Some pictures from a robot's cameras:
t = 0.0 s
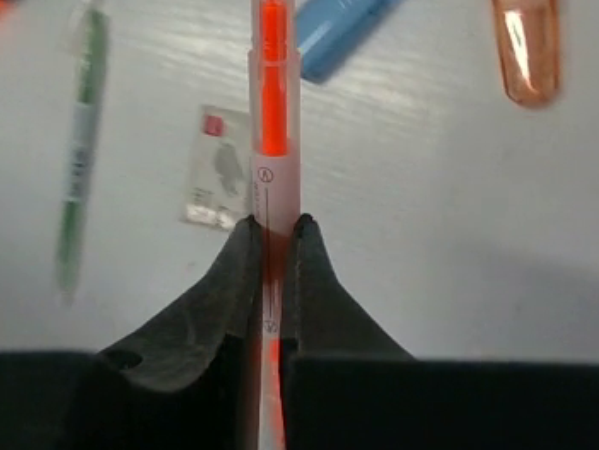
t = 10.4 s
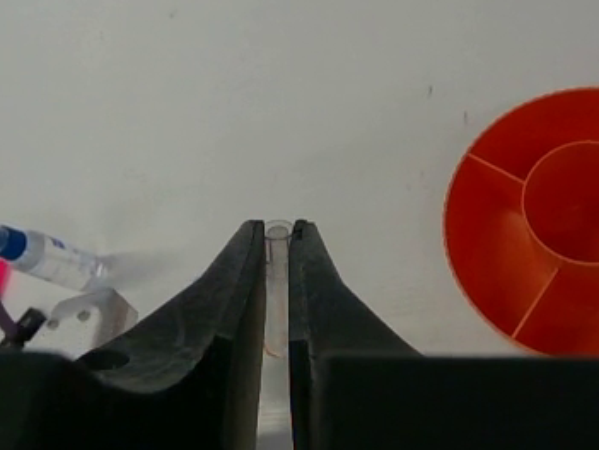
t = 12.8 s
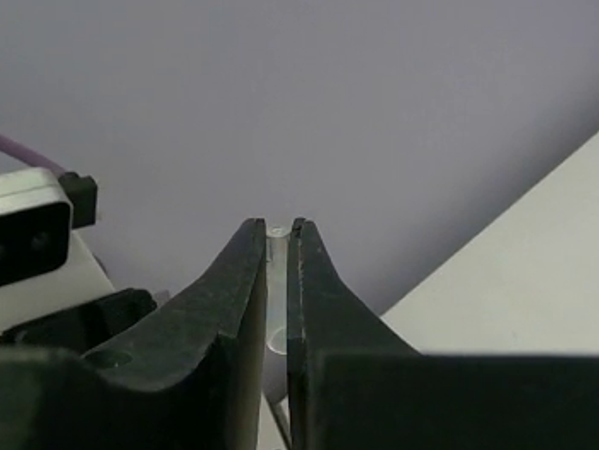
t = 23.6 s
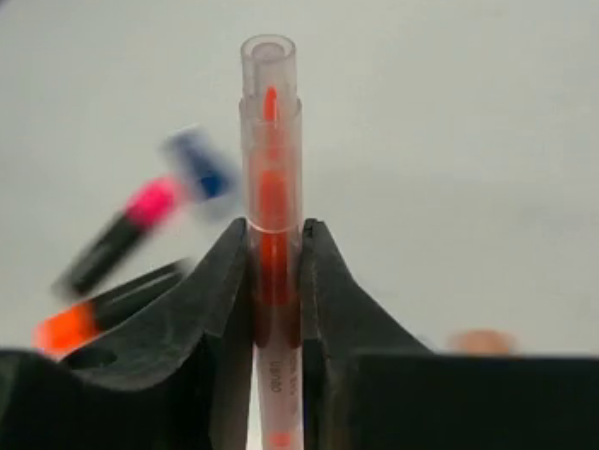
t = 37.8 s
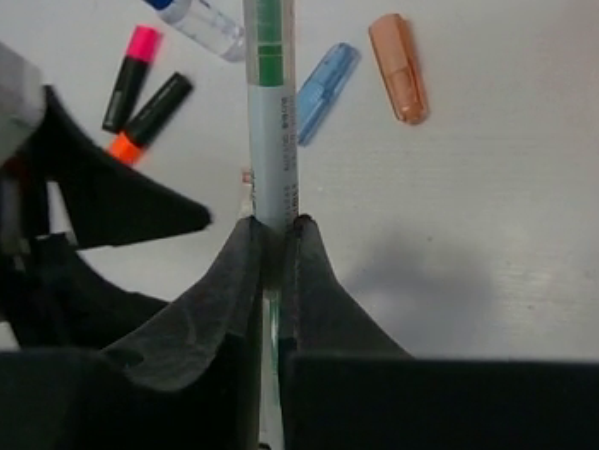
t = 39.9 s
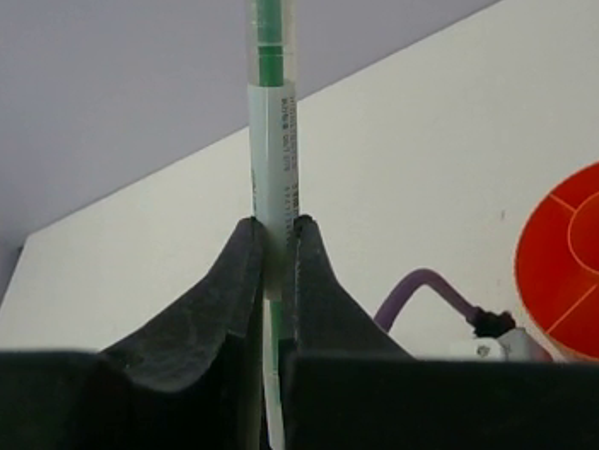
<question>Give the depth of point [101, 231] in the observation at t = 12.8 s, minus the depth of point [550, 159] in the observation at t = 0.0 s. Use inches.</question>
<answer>19.3</answer>
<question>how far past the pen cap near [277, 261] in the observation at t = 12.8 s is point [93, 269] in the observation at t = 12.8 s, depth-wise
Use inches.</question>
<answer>6.8</answer>
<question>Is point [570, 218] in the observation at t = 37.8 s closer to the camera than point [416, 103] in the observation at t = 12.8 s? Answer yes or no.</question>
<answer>yes</answer>
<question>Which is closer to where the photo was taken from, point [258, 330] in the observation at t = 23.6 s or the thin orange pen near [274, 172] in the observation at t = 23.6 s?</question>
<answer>thin orange pen near [274, 172] in the observation at t = 23.6 s</answer>
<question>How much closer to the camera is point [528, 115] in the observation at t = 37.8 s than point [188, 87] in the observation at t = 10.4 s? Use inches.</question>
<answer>6.8</answer>
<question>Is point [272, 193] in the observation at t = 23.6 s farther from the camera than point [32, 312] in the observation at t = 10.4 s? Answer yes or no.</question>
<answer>no</answer>
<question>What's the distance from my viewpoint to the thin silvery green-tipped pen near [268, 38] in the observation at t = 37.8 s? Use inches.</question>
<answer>5.0</answer>
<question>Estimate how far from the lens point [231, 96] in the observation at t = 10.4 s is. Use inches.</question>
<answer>22.3</answer>
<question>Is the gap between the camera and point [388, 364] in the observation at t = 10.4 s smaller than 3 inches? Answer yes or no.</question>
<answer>yes</answer>
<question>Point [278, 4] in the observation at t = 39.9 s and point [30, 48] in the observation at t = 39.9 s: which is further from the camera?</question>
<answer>point [30, 48] in the observation at t = 39.9 s</answer>
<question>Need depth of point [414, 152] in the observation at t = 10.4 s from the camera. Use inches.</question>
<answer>19.1</answer>
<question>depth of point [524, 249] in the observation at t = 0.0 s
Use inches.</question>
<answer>10.7</answer>
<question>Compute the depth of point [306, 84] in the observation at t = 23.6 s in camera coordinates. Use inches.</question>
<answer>20.5</answer>
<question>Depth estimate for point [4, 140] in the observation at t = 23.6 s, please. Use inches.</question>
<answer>24.0</answer>
